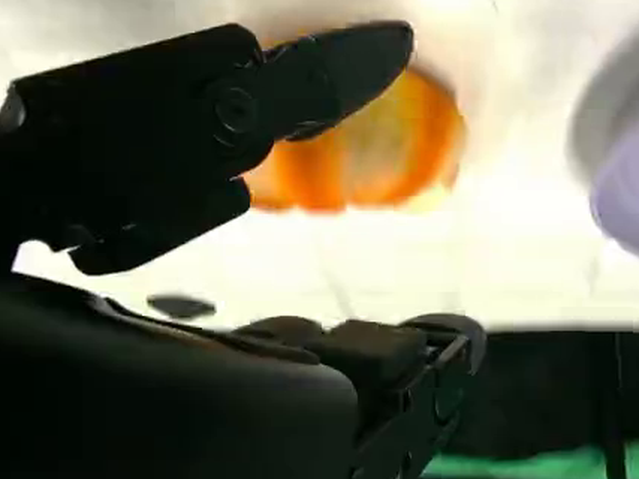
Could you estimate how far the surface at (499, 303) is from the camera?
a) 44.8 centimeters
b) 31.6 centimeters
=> a
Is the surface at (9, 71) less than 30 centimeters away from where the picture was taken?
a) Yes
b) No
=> a
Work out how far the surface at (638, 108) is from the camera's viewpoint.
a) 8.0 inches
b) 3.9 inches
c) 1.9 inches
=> a
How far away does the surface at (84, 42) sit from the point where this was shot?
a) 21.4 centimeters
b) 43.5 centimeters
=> a
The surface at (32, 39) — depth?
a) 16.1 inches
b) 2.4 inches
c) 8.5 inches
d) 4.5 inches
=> c
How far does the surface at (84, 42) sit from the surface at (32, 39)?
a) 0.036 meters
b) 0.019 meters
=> b
